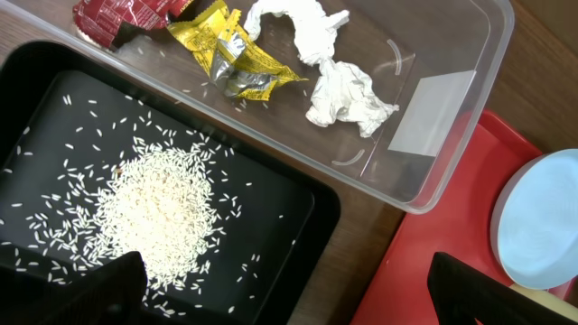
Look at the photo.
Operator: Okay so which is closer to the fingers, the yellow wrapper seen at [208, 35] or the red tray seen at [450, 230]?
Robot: The yellow wrapper
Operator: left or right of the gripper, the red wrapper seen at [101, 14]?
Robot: Left
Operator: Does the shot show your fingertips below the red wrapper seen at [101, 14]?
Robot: Yes
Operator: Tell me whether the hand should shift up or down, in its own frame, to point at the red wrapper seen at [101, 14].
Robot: Up
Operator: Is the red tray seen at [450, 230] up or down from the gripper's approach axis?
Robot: Down
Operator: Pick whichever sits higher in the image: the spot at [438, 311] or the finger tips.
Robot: The finger tips
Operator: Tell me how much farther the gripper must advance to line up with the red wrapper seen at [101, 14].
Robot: 167 millimetres
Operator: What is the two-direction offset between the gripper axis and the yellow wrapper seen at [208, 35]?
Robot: 68 millimetres left, 61 millimetres up
